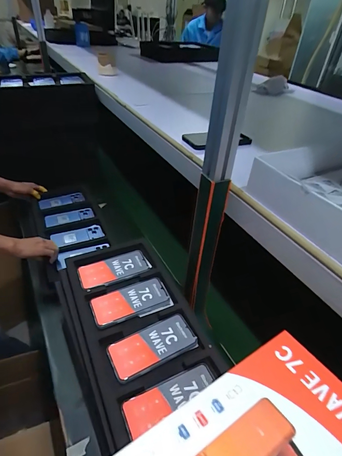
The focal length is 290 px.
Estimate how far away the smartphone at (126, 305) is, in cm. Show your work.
Opposite edges: (92, 313), (166, 290)
Real size across the view ~ 17.4 cm
Apparent size = sqrt((166 - 92)**2 + (313 - 290)**2) = 77 px
Depth = focal length * real size / apparent size = 290 * 17.4 / 77 = 65.5 cm
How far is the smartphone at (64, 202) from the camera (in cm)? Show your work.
Opposite edges: (38, 205), (84, 197)
Real size across the view ~ 17.9 cm
Apparent size = sqrt((84 - 38)**2 + (205 - 197)**2) = 47 px
Depth = focal length * real size / apparent size = 290 * 17.9 / 47 = 110.4 cm
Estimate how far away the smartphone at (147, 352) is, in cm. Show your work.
Opposite edges: (112, 366), (191, 329)
Real size across the view ~ 17.1 cm
Apparent size = sqrt((191 - 112)**2 + (366 - 329)**2) = 87 px
Depth = focal length * real size / apparent size = 290 * 17.1 / 87 = 57.0 cm
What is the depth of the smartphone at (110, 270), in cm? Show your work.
Opposite edges: (79, 280), (147, 260)
Real size across the view ~ 17.5 cm
Apparent size = sqrt((147 - 79)**2 + (280 - 260)**2) = 71 px
Depth = focal length * real size / apparent size = 290 * 17.5 / 71 = 71.5 cm
